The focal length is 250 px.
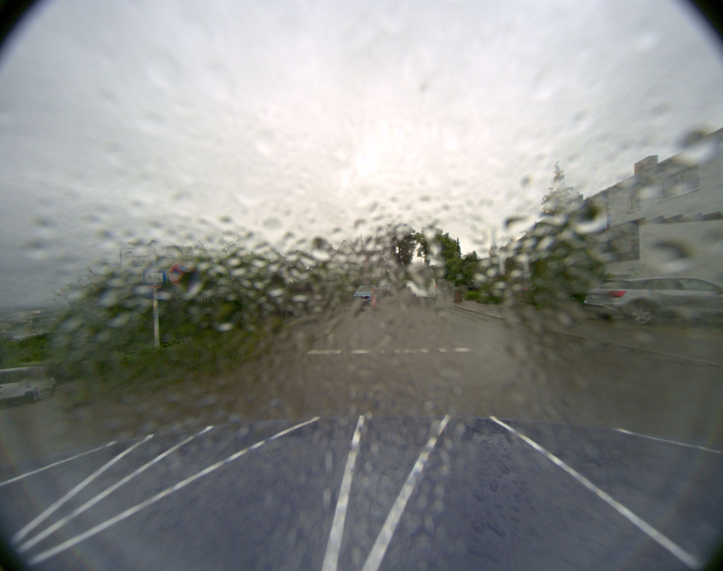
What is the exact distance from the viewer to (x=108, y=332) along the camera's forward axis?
521 cm

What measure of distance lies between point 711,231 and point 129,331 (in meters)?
21.8

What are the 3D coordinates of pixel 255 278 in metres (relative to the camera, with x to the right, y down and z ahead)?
(-2.77, -0.26, 6.58)

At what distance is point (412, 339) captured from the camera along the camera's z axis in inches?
294

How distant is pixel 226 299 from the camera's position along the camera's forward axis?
20.3ft

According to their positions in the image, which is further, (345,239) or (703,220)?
(345,239)

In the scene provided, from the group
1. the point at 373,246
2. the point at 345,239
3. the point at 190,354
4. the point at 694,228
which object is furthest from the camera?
the point at 373,246

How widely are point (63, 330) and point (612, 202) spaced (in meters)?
27.2

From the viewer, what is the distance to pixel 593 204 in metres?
19.3

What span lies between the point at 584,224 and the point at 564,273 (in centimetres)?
851

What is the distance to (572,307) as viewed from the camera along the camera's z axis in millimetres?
11979

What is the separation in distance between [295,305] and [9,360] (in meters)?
22.9

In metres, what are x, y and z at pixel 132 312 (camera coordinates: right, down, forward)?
(-4.96, 0.51, 5.46)

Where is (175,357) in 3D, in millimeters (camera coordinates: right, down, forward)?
(-3684, 1362, 4996)

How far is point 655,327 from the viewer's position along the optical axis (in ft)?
26.2

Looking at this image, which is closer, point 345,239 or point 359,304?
point 359,304

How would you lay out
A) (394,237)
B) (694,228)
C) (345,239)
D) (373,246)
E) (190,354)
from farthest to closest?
(394,237)
(373,246)
(345,239)
(694,228)
(190,354)

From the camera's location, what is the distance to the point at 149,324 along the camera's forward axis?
5574 mm

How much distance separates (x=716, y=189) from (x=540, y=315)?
10270 mm

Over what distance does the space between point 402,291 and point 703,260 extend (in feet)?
99.4

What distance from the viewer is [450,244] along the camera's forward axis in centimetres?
7937

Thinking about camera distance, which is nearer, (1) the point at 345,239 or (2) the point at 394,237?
(1) the point at 345,239

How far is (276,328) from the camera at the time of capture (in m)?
8.26
